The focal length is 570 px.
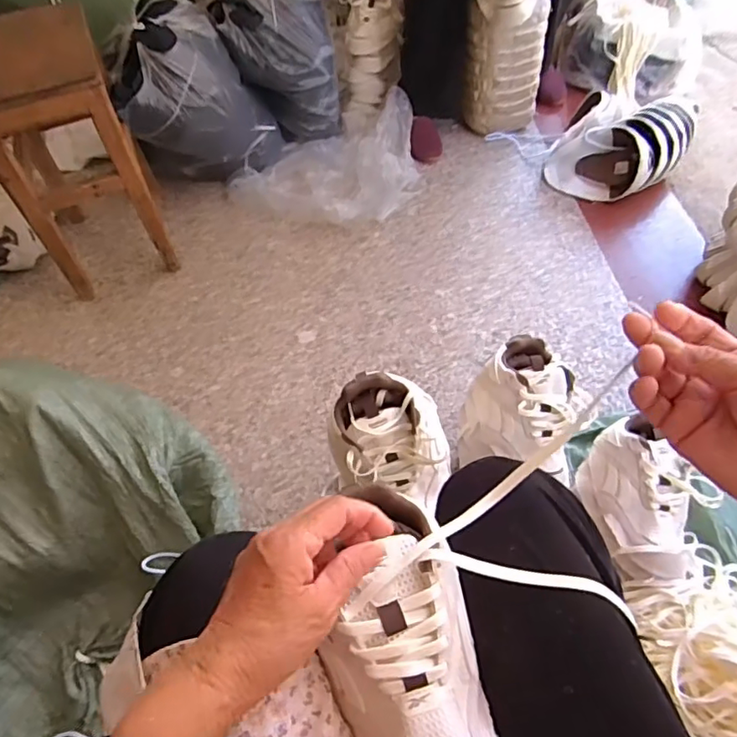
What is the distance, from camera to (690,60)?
1.520 m

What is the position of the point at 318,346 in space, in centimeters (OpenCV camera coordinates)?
(-9.6, -4.2, 109.1)

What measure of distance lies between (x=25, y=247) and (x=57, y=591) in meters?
0.760

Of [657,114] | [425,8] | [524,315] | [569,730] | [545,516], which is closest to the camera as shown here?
[569,730]

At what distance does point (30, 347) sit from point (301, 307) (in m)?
0.536

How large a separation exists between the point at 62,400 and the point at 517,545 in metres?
0.659

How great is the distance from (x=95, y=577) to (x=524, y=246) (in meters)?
1.026

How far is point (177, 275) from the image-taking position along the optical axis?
48.35 inches

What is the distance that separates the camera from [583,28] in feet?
5.178

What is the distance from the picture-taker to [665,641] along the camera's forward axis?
28.10 inches

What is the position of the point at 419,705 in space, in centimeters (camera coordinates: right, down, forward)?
(3.2, 21.1, 35.0)

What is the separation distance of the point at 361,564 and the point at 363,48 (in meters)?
1.489

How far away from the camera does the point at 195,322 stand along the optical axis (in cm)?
114.0

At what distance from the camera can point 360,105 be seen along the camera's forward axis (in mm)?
1537

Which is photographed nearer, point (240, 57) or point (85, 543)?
point (85, 543)

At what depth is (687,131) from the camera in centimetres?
130.3

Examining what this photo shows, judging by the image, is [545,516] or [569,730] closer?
[569,730]

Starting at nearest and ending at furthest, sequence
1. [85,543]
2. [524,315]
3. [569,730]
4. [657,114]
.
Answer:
1. [569,730]
2. [85,543]
3. [524,315]
4. [657,114]

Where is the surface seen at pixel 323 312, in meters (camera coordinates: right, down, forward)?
(-0.091, -0.112, 1.148)

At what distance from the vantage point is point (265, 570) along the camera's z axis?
12.03 inches

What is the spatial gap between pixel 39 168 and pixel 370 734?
1281 millimetres

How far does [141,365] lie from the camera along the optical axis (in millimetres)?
1079
